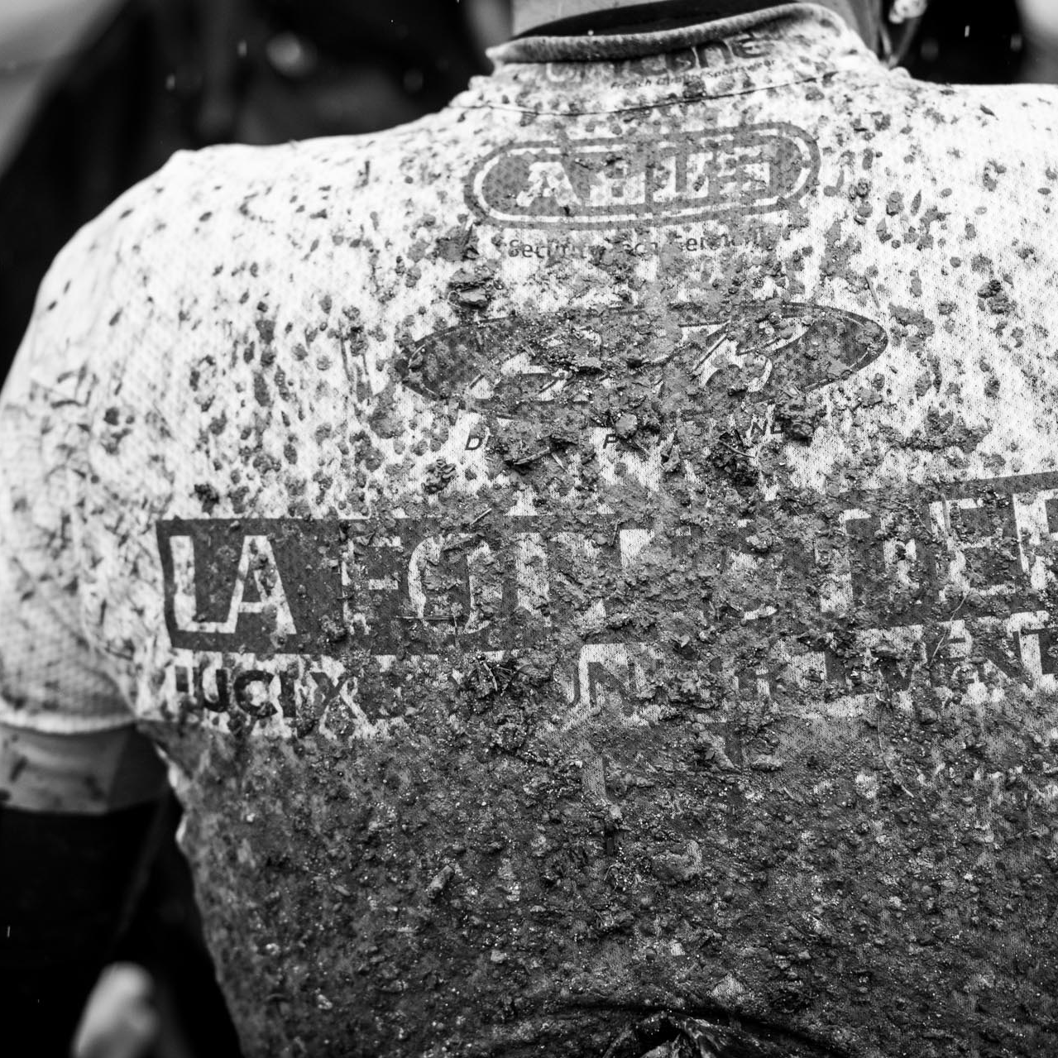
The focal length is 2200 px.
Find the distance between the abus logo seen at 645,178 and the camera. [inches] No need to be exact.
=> 30 in
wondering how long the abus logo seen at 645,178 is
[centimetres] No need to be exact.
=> 12 cm
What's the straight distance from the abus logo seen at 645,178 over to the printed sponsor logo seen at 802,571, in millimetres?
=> 147 mm
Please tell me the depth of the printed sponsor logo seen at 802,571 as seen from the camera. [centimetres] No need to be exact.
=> 74 cm
